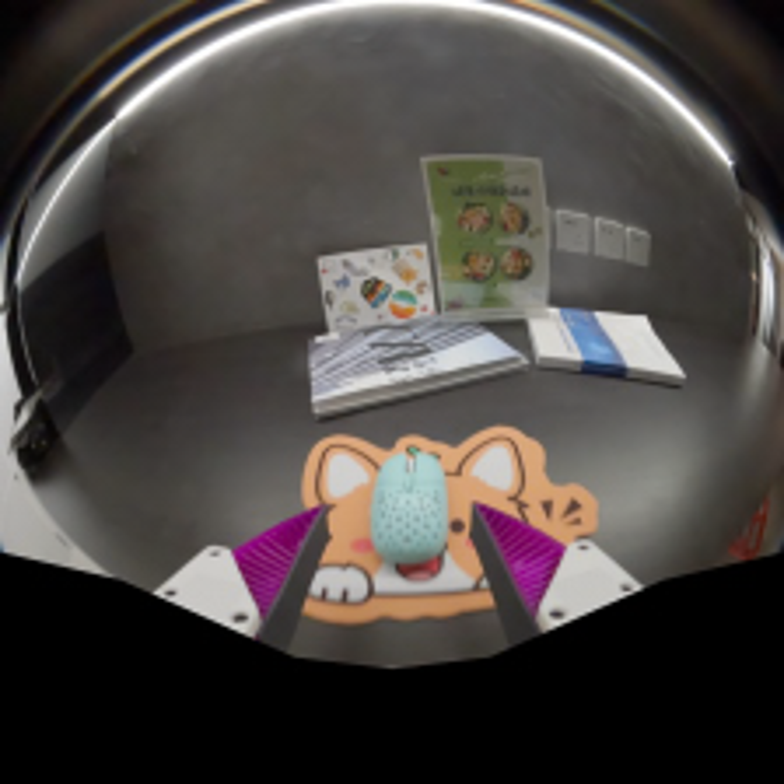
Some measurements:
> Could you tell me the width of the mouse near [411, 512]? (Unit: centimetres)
5.3 centimetres.
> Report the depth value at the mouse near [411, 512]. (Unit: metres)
0.201 metres.
